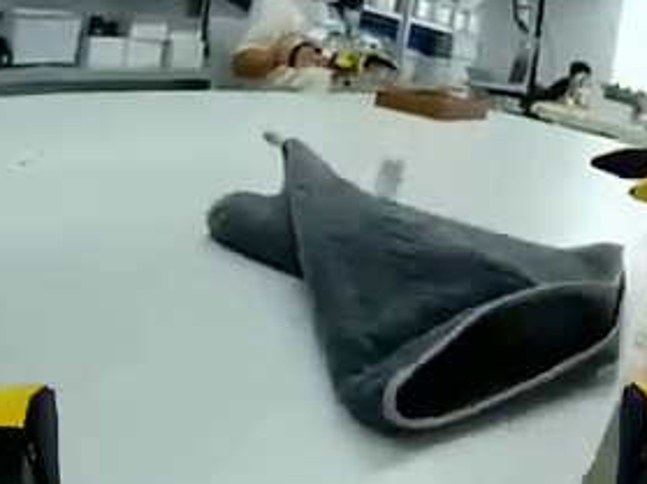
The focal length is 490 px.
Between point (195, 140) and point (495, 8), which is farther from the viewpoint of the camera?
point (495, 8)

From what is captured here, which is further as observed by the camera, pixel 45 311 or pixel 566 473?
pixel 45 311

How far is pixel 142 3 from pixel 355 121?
7.261 feet

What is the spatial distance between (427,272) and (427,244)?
0.02m

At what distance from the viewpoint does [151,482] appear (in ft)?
0.56

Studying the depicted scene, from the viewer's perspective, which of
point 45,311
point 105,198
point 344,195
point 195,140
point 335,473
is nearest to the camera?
point 335,473

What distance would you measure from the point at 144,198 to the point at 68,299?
0.20 m

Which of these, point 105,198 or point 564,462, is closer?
point 564,462

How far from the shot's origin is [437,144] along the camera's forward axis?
941mm

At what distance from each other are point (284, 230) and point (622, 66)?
5944 millimetres

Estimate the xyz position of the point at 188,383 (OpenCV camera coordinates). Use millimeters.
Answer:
(-66, 71, 230)

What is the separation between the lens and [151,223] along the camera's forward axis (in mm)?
404

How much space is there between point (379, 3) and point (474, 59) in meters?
2.03

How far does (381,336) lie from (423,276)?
0.188 ft

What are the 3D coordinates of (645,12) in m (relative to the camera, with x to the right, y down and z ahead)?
(3.830, -2.573, 4.404)

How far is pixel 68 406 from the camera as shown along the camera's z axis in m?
0.20

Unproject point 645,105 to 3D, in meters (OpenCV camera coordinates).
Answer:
(2.558, -1.001, 3.169)

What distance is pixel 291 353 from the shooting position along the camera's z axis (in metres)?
0.27

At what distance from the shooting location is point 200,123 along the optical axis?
33.52 inches

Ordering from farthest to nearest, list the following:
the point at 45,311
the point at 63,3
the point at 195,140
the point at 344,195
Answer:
the point at 63,3 > the point at 195,140 > the point at 344,195 > the point at 45,311

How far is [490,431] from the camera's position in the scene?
0.22 metres

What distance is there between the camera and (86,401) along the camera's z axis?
20.2cm

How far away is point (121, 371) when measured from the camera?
0.748 feet
